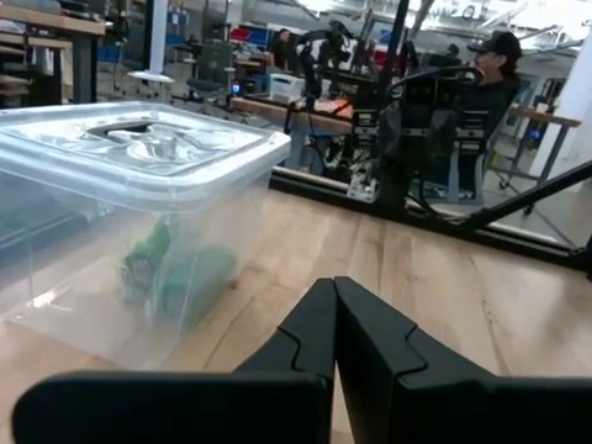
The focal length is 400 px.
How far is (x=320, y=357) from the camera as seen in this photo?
63 millimetres

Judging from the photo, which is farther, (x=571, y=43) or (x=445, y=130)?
(x=571, y=43)

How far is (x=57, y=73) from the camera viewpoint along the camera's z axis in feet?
8.16

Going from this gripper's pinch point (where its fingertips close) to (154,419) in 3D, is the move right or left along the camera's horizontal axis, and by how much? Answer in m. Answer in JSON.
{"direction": "left", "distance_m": 0.022}

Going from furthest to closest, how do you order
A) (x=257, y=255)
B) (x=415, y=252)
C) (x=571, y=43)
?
(x=571, y=43)
(x=415, y=252)
(x=257, y=255)

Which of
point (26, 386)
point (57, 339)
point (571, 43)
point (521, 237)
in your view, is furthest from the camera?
point (571, 43)

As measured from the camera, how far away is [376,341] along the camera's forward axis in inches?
2.70

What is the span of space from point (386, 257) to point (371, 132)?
0.19m

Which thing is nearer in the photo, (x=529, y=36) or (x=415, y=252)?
(x=415, y=252)

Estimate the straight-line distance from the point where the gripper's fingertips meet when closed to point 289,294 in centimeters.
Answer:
33.5

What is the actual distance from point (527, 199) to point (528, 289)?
0.654 feet

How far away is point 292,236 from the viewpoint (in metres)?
0.58

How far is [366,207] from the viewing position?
0.74 meters

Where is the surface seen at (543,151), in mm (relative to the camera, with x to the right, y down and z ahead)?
(2554, -733, 4120)

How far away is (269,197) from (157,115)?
0.31 meters

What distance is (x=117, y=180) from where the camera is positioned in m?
0.25

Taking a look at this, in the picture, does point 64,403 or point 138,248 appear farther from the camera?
point 138,248

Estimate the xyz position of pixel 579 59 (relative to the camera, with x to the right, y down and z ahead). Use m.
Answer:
(2.829, -1.622, 3.984)

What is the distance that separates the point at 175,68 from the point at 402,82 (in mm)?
3932

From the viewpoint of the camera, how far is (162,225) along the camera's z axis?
0.891 feet

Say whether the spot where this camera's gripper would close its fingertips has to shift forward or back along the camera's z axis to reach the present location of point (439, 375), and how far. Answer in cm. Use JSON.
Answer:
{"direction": "back", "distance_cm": 5.3}

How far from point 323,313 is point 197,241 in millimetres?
248

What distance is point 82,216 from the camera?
277 millimetres

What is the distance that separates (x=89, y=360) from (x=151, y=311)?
0.06m

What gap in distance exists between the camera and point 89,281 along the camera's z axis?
0.983 feet

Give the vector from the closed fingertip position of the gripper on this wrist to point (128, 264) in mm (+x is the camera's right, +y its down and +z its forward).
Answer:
(-131, 11, 179)

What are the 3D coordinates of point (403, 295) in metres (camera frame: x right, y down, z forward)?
(0.130, 0.088, 0.481)
